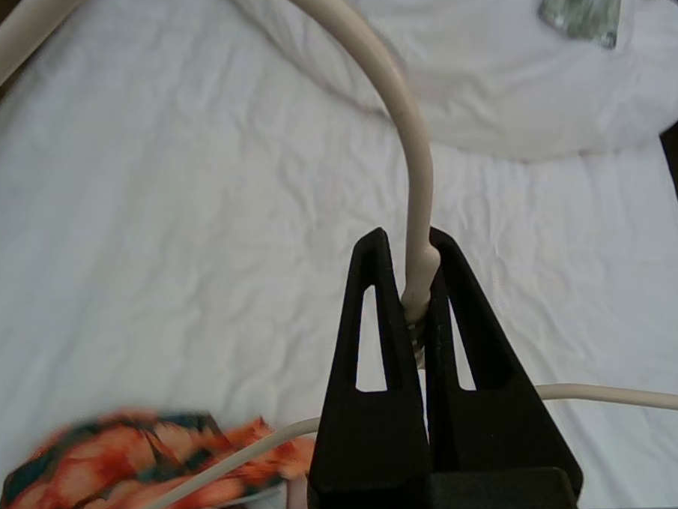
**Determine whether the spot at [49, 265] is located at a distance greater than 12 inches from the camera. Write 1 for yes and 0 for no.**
1

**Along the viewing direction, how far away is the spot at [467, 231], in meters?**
0.774 meters.

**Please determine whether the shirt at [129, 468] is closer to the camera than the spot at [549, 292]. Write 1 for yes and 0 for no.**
1

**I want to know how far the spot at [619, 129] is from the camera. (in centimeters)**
89.9 centimeters.

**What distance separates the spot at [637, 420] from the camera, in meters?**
0.640 meters.

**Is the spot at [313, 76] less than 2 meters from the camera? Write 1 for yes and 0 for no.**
1

